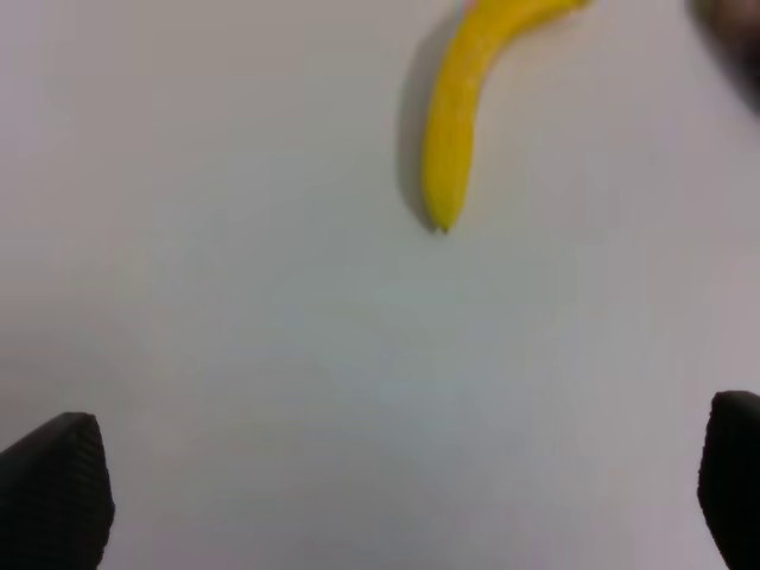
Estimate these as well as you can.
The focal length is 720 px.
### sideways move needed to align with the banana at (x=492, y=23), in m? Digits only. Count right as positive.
0.064

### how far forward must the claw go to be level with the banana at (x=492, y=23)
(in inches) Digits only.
13.8

